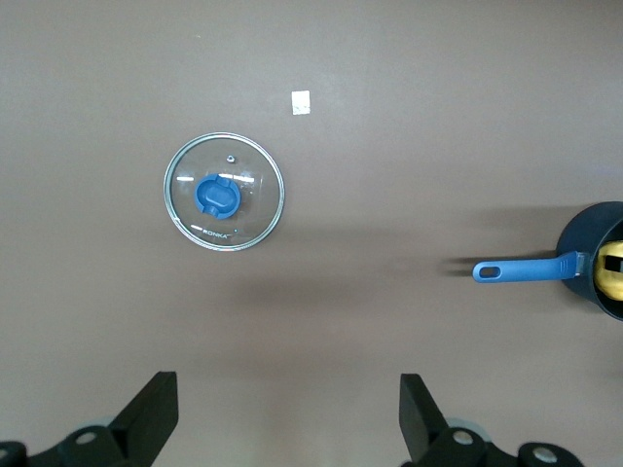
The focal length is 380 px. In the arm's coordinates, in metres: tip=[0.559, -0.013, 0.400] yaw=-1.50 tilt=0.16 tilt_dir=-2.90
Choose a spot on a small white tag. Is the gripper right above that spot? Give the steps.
Small white tag: at (299, 96)
Going straight down, the gripper lands at: (299, 211)
Offset right in the image ≈ 0.005 m
Offset up in the image ≈ 0.161 m
Image right, in the arm's axes = (cos(yaw), sin(yaw)) = (cos(-1.50), sin(-1.50)) = (0.071, -0.997)
Image up, in the arm's axes = (-sin(yaw), cos(yaw)) = (0.997, 0.071)
Move = offset right · image right + offset up · image up = 0.005 · (0.071, -0.997) + 0.161 · (0.997, 0.071) = (0.161, 0.006) m
New position = tip + move = (0.559, -0.013) + (0.161, 0.006) = (0.720, -0.007) m
Distance to move = √(0.161² + 0.006²) = 0.161 m
Lined up (within 0.02 m)? 0.161 ≥ 0.02, so no
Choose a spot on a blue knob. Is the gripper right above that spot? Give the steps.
Blue knob: at (217, 194)
Going straight down, the gripper lands at: (299, 211)
Offset right in the image ≈ -0.107 m
Offset up in the image ≈ 0.036 m
Image right, in the arm's axes = (cos(yaw), sin(yaw)) = (cos(-1.50), sin(-1.50)) = (0.071, -0.997)
Image up, in the arm's axes = (-sin(yaw), cos(yaw)) = (0.997, 0.071)
Move = offset right · image right + offset up · image up = -0.107 · (0.071, -0.997) + 0.036 · (0.997, 0.071) = (0.028, 0.109) m
New position = tip + move = (0.559, -0.013) + (0.028, 0.109) = (0.587, 0.096) m
Distance to move = √(0.028² + 0.109²) = 0.113 m
Lined up (within 0.02 m)? 0.113 ≥ 0.02, so no
